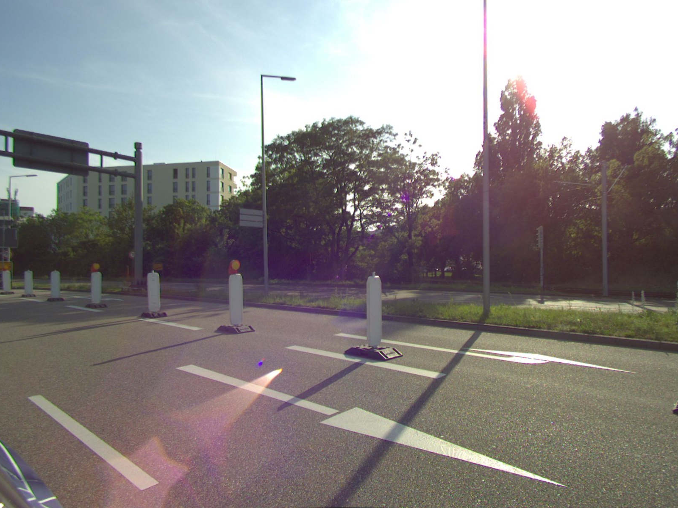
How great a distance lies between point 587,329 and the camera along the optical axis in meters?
7.36

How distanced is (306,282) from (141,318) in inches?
885

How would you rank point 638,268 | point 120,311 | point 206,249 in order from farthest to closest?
point 206,249, point 638,268, point 120,311

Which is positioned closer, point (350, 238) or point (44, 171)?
point (44, 171)

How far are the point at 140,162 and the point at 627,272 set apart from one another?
30557mm

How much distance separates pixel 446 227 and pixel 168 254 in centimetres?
3122

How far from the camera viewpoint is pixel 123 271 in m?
47.2

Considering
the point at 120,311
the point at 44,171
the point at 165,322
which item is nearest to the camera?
the point at 165,322

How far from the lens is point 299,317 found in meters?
11.0

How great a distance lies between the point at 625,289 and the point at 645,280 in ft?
5.94

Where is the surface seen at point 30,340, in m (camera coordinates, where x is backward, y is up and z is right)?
(-8.58, -1.68, -6.15)

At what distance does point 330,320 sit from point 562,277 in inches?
1058

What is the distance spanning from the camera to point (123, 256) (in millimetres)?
47321

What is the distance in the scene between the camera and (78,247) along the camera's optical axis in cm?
5663

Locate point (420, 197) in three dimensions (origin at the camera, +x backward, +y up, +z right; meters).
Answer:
(-30.06, 3.94, 5.81)

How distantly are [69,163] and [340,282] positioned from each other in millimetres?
20450

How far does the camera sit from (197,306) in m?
14.7

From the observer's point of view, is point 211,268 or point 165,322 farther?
point 211,268

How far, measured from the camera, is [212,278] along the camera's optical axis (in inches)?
1652

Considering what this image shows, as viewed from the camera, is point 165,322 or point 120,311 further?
point 120,311

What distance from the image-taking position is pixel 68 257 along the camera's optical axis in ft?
200

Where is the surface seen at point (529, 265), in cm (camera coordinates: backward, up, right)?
(-3517, -96, 1598)

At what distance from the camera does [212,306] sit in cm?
1442
